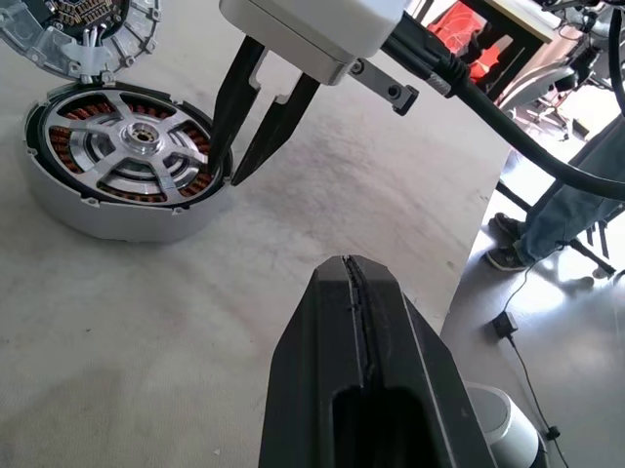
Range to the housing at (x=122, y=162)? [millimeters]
184 millimetres
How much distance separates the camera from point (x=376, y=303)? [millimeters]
71 millimetres
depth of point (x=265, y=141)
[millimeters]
188 millimetres
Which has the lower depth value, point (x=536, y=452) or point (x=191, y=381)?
point (x=191, y=381)
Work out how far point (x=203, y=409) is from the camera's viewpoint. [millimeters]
153 millimetres
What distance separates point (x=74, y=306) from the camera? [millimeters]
156 millimetres
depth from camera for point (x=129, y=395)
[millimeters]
145 millimetres
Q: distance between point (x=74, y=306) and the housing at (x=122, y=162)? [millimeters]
71 millimetres
